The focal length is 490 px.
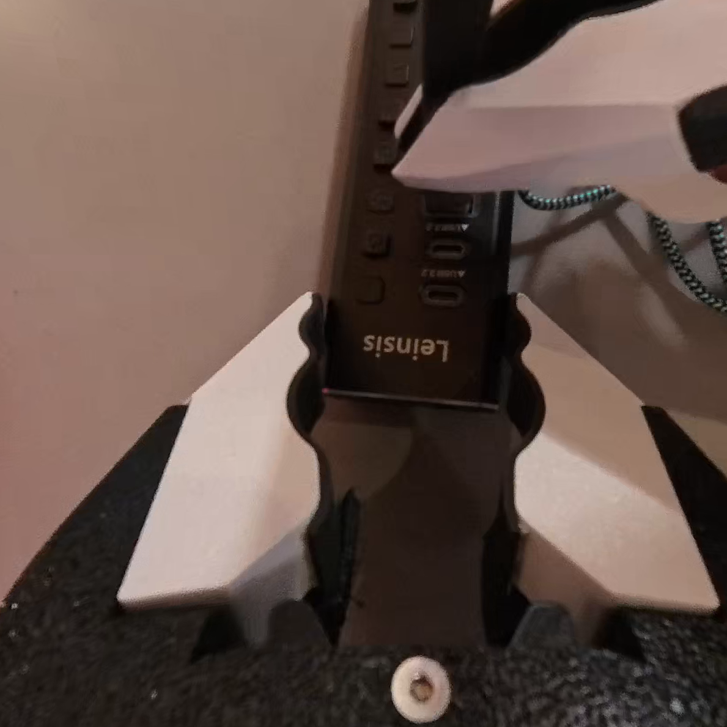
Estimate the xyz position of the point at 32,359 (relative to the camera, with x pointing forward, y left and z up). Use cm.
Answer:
(19.2, 11.7, 0.2)

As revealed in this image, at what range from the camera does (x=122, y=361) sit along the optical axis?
0.18 m

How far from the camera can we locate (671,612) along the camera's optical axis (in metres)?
0.06

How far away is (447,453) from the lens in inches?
5.82

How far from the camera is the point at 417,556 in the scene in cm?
14.5

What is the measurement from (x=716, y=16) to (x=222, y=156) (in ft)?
0.54

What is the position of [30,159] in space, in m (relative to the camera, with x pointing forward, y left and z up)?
(0.209, 0.129, 0.082)

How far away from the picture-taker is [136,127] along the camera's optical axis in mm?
199

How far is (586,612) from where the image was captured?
63 mm

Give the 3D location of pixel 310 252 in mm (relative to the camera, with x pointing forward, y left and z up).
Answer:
(171, 16, 39)

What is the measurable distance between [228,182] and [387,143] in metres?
0.07

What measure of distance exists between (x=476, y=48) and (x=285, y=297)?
10.6 centimetres

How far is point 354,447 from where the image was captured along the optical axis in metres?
0.16

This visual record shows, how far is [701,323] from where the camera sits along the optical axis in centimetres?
13.4

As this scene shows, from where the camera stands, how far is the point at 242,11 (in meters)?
0.20
